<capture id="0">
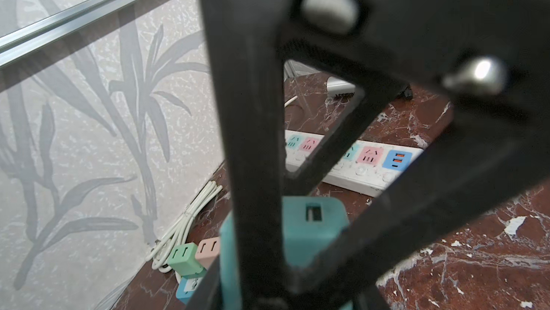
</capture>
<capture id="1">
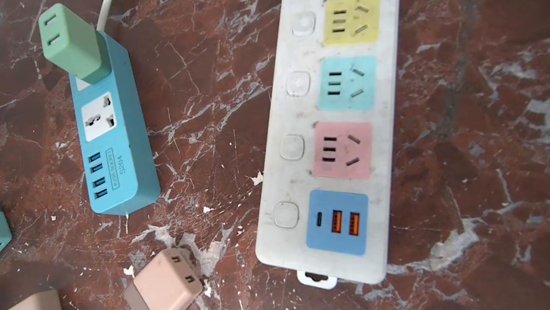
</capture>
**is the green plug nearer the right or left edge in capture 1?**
Left

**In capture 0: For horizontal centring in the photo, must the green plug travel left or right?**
Right

